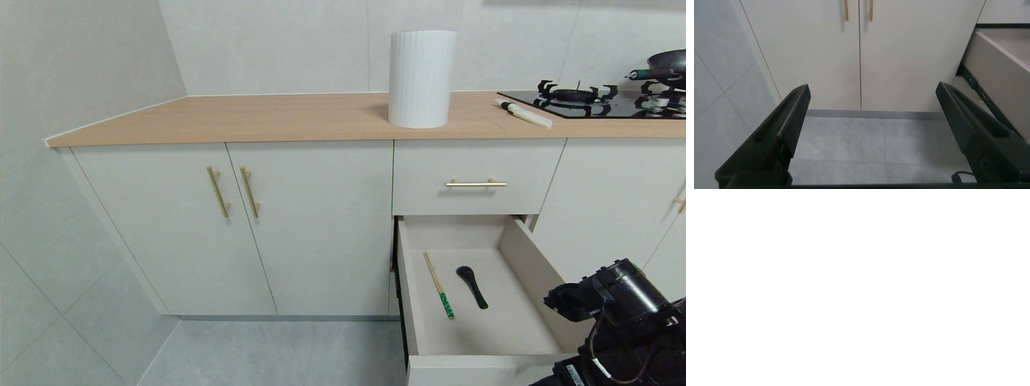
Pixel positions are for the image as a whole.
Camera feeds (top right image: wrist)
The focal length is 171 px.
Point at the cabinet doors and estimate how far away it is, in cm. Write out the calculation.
Location: (904, 47)
Endpoints: (859, 56), (962, 56)
Size in the image = 962 - 859 = 103 px
Actual size: about 41.2 cm
Distance from the camera = focal length * actual size / size in the image = 171 * 41.2 / 103 = 68.4 cm
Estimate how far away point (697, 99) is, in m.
0.496
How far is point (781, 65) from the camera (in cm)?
75.9
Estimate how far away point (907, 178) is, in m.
0.751
